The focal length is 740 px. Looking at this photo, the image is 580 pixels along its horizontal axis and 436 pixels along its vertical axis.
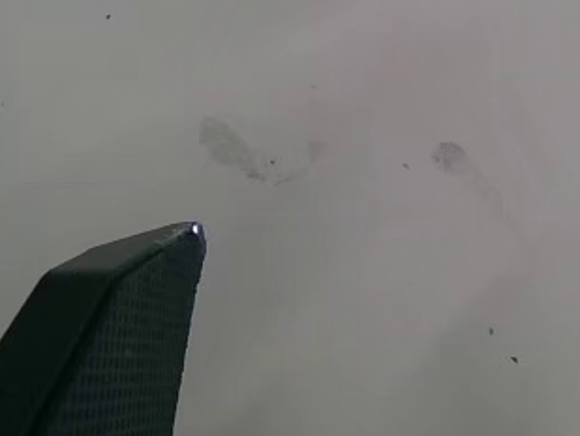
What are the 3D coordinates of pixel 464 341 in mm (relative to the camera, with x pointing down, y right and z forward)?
(25, 35, 149)

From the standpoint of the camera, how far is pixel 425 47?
18.9cm

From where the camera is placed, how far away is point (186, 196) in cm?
15.0

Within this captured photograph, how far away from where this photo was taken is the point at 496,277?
0.520 ft

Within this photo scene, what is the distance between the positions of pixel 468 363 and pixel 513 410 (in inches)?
0.48

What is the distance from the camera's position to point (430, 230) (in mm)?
161

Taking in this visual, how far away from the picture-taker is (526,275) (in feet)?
0.53

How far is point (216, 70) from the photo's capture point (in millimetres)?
168

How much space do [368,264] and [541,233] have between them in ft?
0.15

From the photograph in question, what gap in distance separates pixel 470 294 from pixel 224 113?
65 mm

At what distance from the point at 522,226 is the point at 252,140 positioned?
6.5cm

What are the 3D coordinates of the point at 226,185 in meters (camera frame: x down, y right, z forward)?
(-0.007, -0.012, 0.154)

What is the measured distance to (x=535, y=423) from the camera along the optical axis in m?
0.14

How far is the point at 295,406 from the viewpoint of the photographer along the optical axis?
5.15 inches

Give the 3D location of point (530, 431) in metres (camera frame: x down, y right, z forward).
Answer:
(0.041, 0.046, 0.140)

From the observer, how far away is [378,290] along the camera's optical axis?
15.0 centimetres
